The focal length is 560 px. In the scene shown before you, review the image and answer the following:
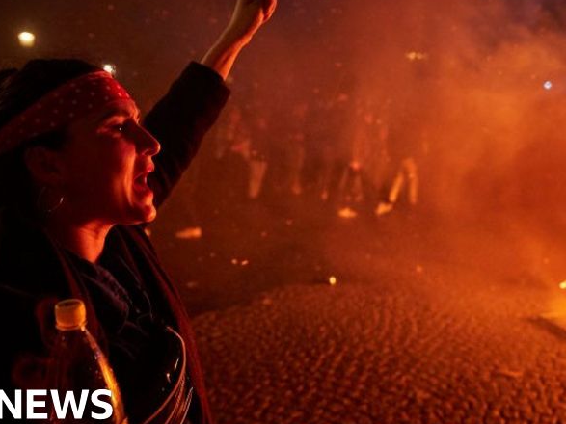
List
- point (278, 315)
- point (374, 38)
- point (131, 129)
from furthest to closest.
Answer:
point (374, 38), point (278, 315), point (131, 129)

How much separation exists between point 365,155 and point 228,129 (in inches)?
117

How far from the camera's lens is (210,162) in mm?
11052

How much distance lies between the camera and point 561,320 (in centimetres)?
504

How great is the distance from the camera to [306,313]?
5398mm

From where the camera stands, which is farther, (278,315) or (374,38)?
(374,38)

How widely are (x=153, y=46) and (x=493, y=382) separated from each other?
31.3ft

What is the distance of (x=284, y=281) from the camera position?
252 inches

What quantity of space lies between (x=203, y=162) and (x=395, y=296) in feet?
19.8

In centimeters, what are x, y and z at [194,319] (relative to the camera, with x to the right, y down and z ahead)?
(-82, 99, 529)

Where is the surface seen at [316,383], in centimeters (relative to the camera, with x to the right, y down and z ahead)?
(25, 123, 407)

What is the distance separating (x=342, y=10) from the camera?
8.94m

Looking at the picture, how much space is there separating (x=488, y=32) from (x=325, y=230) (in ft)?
13.4

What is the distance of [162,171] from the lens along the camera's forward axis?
1986mm

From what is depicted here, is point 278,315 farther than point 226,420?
Yes

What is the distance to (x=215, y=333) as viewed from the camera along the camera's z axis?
16.2 ft

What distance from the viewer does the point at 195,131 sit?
2.08 metres

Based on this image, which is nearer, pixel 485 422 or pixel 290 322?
pixel 485 422

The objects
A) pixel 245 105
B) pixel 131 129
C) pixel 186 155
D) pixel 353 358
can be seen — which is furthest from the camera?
pixel 245 105

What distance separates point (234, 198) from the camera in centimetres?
1094

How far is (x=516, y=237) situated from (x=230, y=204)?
5.10 m

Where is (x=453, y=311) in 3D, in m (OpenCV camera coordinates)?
(1.68, 0.98, 5.42)

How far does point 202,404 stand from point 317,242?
6.75m
